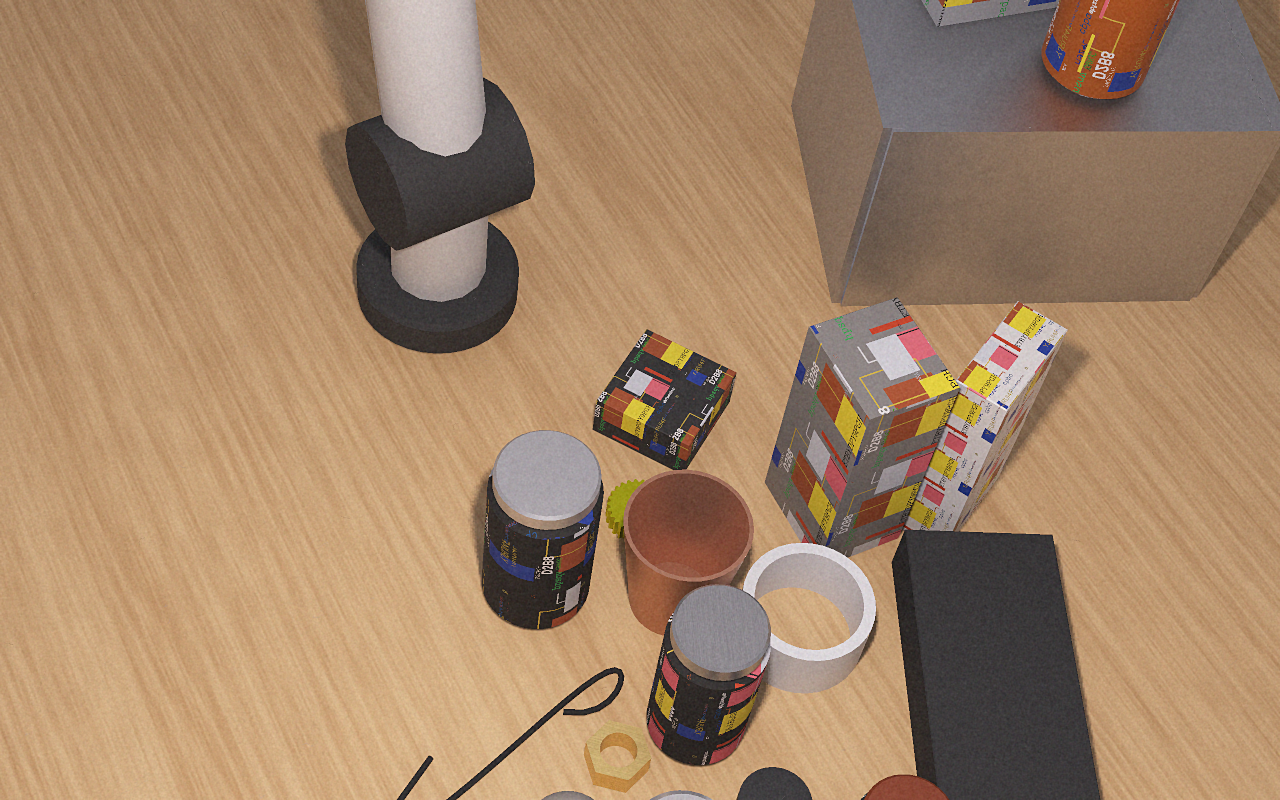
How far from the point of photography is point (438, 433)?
4.457 ft

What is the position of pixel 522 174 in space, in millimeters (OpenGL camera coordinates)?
(-84, 161, -1303)

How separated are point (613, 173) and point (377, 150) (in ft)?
1.025

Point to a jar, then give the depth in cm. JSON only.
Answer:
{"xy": [541, 528], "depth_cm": 116.3}

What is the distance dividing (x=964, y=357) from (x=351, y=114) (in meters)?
0.550

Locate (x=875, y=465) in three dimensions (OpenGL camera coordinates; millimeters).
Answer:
(158, -44, -1228)

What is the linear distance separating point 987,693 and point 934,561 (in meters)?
0.105

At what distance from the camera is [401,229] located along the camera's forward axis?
4.215 ft

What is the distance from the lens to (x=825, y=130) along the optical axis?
1478 millimetres

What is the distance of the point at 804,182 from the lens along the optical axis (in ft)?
5.073

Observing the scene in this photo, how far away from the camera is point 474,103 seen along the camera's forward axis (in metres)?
1.261

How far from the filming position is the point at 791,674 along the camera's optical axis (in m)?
1.242

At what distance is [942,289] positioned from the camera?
4.808 feet

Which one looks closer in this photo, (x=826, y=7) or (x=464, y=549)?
(x=464, y=549)

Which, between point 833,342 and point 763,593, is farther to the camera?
point 763,593

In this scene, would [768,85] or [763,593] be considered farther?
[768,85]

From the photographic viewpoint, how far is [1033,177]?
1.365 metres

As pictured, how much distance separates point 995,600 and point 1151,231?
1.158 ft
